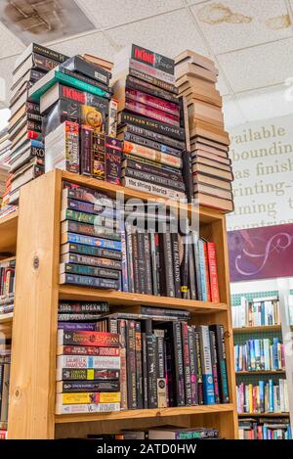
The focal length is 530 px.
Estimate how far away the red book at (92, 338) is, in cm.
149.2
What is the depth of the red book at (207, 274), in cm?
195.7
